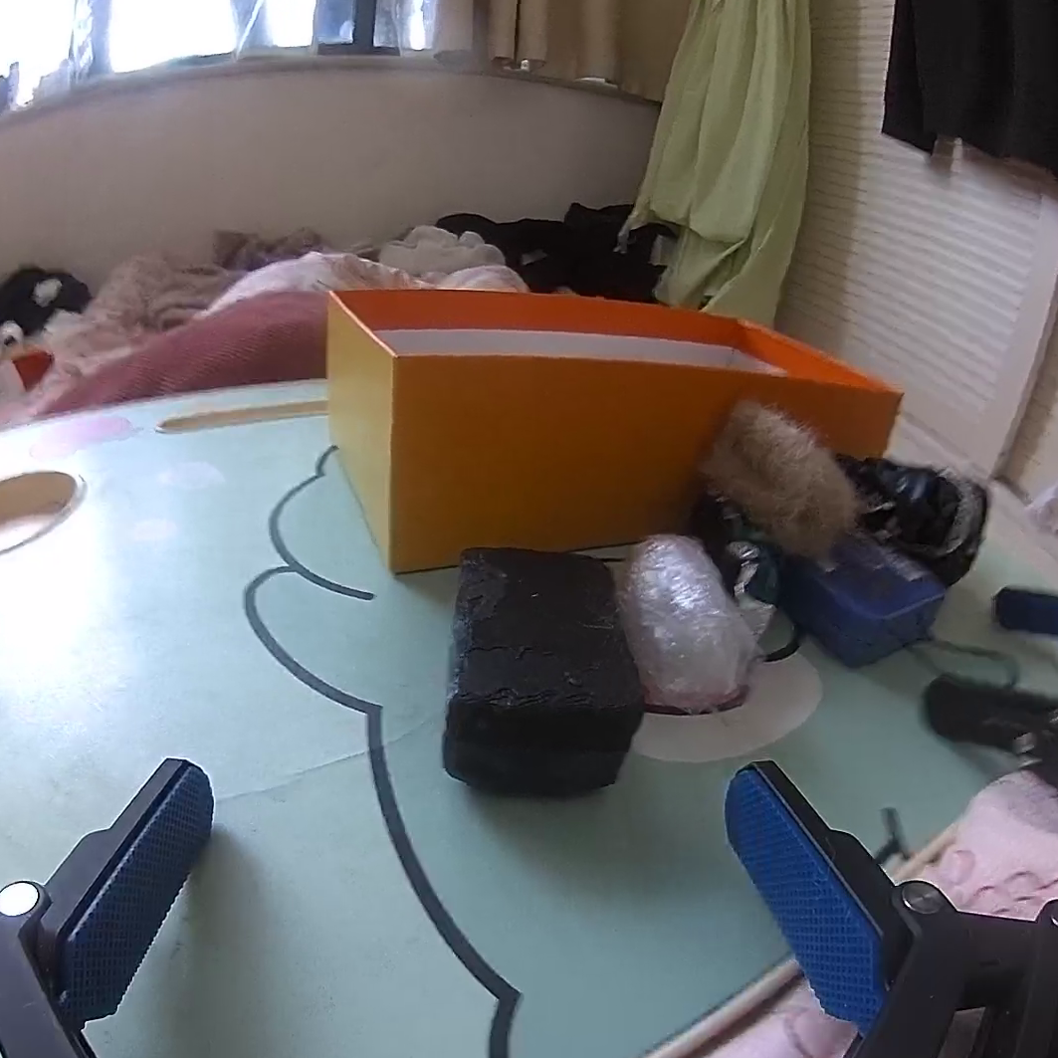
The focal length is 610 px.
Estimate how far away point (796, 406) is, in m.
0.19
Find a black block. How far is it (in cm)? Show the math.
Position in the image: (543, 690)
Edge pixels: (452, 666), (639, 681)
Size in pixels = √((639 − 452)² + (681 − 666)²) = 188 px
Actual size ≈ 3.5 cm
Depth = focal length × actual size ÷ size in pixels = 610 × 3.5 ÷ 188 = 11.4 cm
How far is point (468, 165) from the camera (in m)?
1.14
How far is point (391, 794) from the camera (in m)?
0.12
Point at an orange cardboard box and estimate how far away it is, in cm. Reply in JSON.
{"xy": [531, 420], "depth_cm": 16.4}
